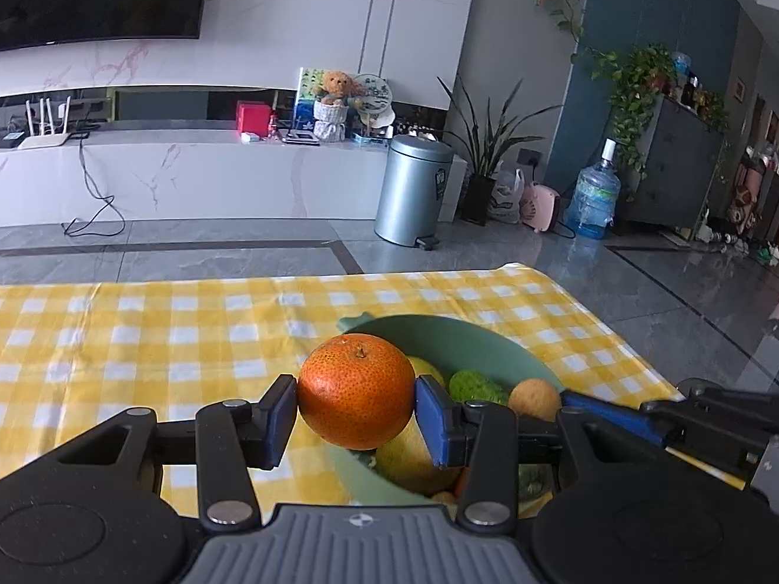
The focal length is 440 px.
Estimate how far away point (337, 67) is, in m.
1.748
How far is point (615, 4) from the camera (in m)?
1.931
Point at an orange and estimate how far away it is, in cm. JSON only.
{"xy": [356, 380], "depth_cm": 14.4}
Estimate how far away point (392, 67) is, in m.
1.827
